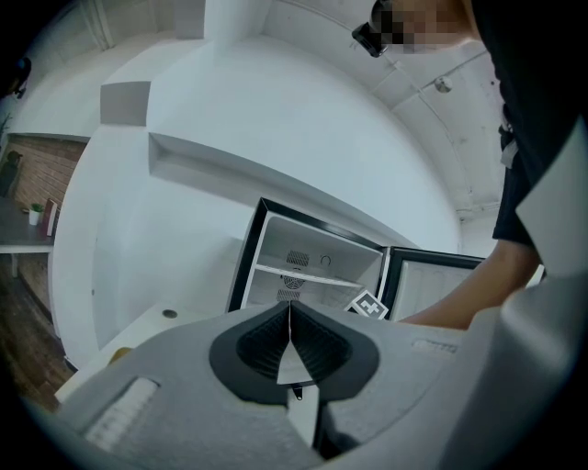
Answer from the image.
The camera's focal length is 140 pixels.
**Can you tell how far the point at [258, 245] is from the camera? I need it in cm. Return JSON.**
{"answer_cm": 26.6}

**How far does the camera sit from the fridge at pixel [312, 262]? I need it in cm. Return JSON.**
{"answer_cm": 54.0}

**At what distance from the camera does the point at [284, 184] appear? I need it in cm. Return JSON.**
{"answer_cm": 66.6}

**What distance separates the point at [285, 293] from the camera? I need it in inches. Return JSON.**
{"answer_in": 19.5}

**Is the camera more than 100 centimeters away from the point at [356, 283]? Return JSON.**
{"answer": false}

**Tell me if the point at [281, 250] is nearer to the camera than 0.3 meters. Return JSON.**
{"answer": false}

